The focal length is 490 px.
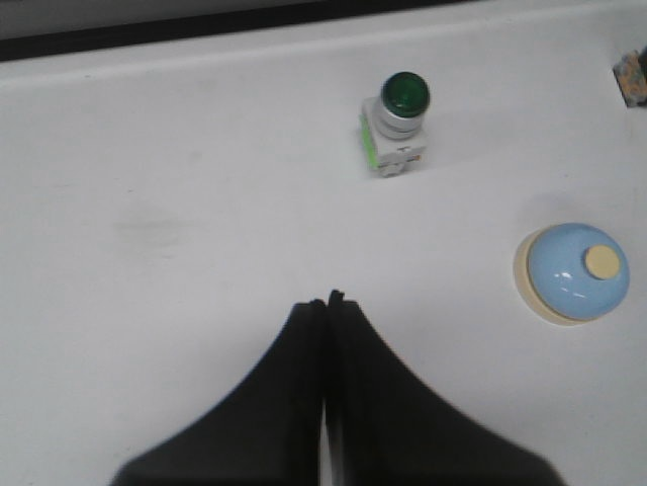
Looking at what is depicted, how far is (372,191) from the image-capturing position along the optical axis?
33.0cm

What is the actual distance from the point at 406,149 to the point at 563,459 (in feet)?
0.664

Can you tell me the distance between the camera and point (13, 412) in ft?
0.883

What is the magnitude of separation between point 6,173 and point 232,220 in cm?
13.9

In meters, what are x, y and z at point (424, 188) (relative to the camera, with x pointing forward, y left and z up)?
(0.335, -0.067, 0.021)

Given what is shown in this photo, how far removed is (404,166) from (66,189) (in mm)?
217

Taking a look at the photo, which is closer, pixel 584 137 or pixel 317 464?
pixel 317 464

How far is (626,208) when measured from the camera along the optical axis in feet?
1.133

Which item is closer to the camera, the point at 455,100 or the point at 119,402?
the point at 119,402

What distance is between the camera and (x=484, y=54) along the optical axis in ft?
1.215

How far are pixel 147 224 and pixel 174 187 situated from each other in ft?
0.093

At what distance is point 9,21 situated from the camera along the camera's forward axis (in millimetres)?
300

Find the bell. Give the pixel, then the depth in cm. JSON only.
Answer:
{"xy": [572, 274], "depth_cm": 28.7}

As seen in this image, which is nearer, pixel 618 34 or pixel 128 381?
pixel 128 381

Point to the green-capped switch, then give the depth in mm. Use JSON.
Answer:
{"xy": [397, 124], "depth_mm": 267}

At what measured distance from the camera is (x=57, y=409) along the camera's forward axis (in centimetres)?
27.2

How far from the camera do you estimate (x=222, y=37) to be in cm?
35.1

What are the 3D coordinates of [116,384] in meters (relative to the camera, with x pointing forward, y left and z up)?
(0.279, 0.116, -0.091)

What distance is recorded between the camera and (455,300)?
314mm
